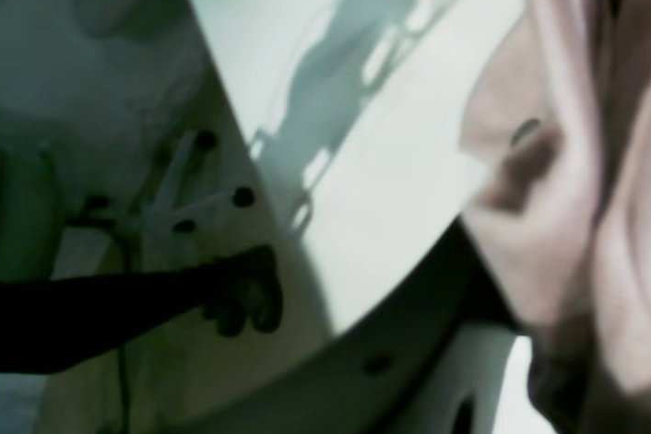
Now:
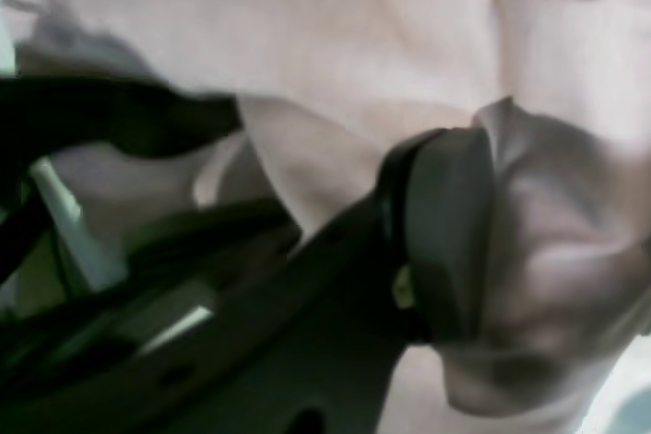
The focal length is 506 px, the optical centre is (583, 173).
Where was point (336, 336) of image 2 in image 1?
on the gripper
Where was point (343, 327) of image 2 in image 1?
on the gripper
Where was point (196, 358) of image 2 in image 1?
on the gripper
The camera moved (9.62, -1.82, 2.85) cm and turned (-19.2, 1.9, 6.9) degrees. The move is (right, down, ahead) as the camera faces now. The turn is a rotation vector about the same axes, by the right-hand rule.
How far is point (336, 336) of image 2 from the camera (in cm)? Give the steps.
In image 1: it moves with the camera, so can't triangulate
Depth: about 6.9 cm
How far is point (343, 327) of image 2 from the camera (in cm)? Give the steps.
In image 1: it moves with the camera, so can't triangulate
Depth: about 7.1 cm
